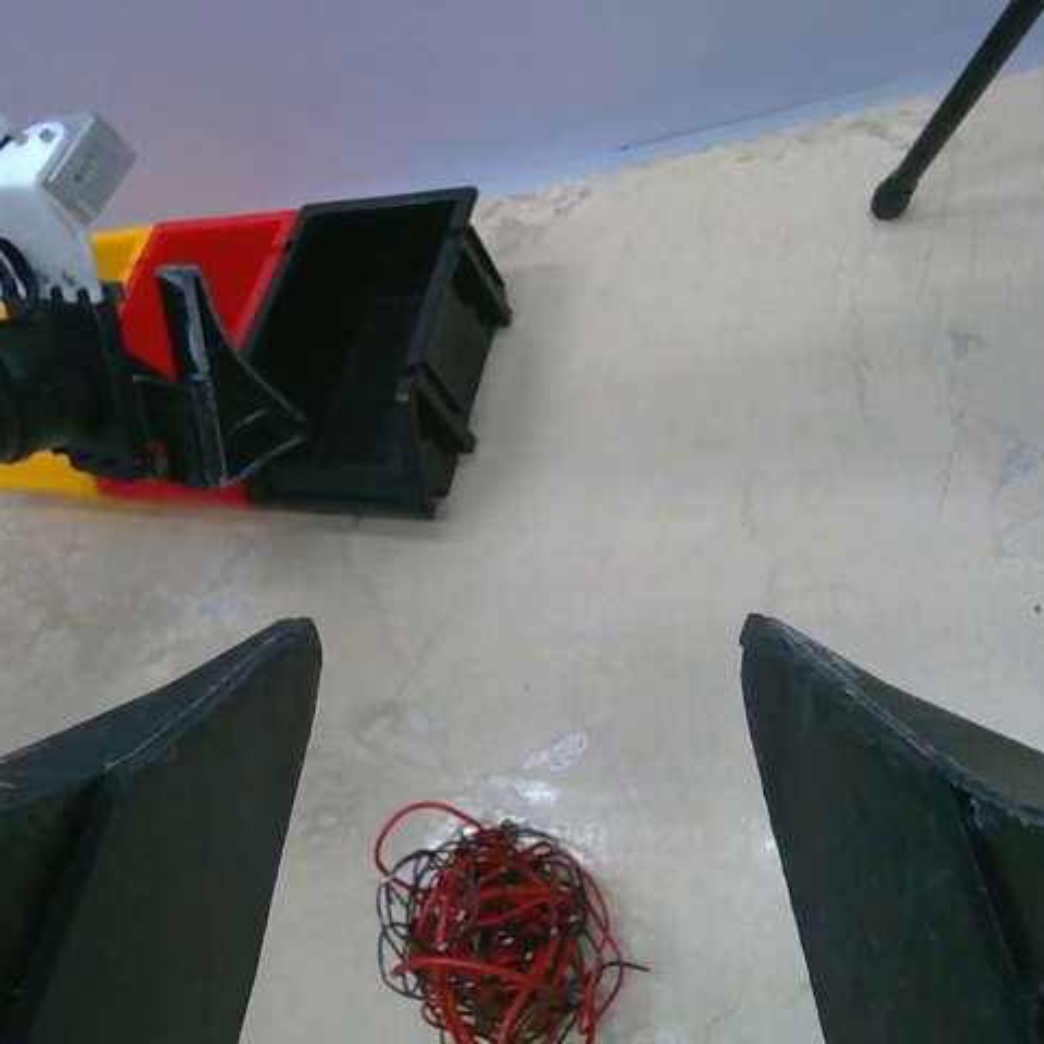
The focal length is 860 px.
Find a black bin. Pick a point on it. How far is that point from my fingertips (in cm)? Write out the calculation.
Where the fingertips would meet: at (524, 638), depth: about 14.9 cm
Black bin: at (381, 314), depth: about 56.0 cm
Ahead = object depth - fingertip depth = 56.0 - 14.9 = 41.1 cm
Right of the fingertips: about -9.7 cm
Down from the fingertips: about -16.2 cm
Total distance = sqrt(ahead^2 + right^2 + down^2) = sqrt(41.1^2 + (-9.7)^2 + (-16.2)^2) = 45.2 cm
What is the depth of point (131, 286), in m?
0.540
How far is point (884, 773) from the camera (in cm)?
8.8
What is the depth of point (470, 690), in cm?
42.6
